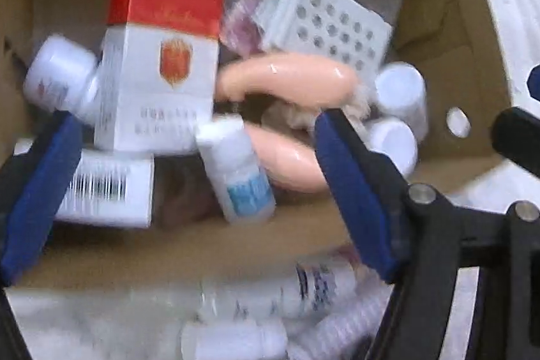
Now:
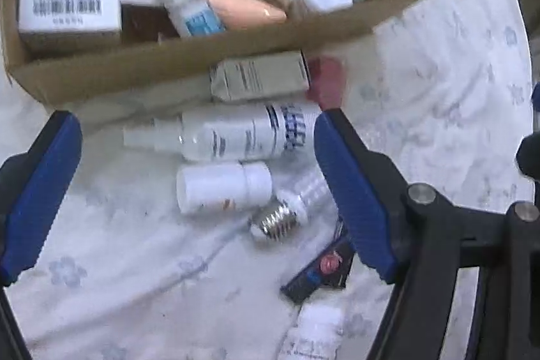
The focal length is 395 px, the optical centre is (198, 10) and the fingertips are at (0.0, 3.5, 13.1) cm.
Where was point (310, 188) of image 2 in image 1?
[323, 346]
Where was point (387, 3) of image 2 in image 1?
[459, 166]
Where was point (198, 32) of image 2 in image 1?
[241, 203]
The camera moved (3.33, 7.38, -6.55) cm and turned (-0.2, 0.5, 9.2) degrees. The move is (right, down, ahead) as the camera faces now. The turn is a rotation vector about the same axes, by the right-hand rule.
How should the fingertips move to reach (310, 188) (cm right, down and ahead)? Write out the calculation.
Match in image 1: (323, 346)
Lens distortion: too large to triangulate
Depth ≈ 23.3 cm
Right of the camera ≈ 7.4 cm
Down from the camera ≈ 11.7 cm
Offset = (right, down, depth) - fingertips = (7.4, 11.7, 23.3) - (0.0, 3.5, 13.1) = (7.4, 8.2, 10.2) cm
Is that point where the fingertips would close? no
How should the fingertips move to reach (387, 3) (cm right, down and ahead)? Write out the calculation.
Match in image 1: (459, 166)
Lens distortion: too large to triangulate
Depth ≈ 23.4 cm
Right of the camera ≈ 12.2 cm
Down from the camera ≈ -0.5 cm
Offset = (right, down, depth) - fingertips = (12.2, -0.5, 23.4) - (0.0, 3.5, 13.1) = (12.2, -4.0, 10.3) cm
Is that point where the fingertips would close? no
